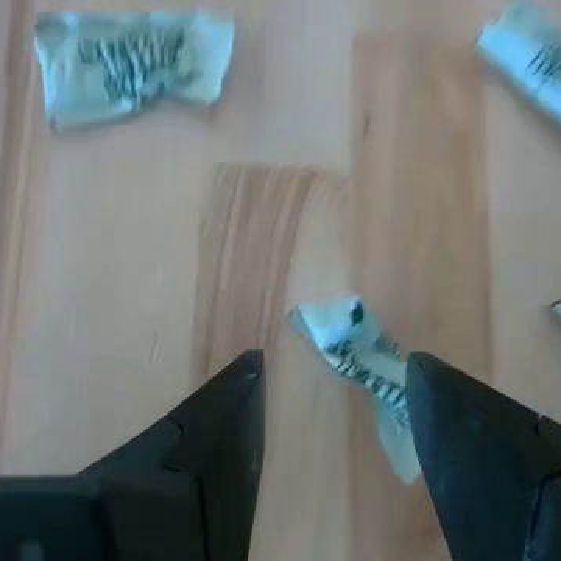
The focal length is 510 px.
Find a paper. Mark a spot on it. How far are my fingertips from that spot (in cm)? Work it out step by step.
Where the fingertips would meet: pixel (339, 373), depth: about 11.0 cm
Paper: pixel (120, 59), depth: about 14.5 cm
Ahead = object depth - fingertip depth = 14.5 - 11.0 = 3.5 cm
Right of the fingertips: about -6.0 cm
Down from the fingertips: about -8.4 cm
Total distance = sqrt(ahead^2 + right^2 + down^2) = sqrt(3.5^2 + (-6.0)^2 + (-8.4)^2) = 10.9 cm
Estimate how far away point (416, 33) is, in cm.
16.1
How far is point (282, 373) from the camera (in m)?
0.140
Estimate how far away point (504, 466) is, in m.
0.067
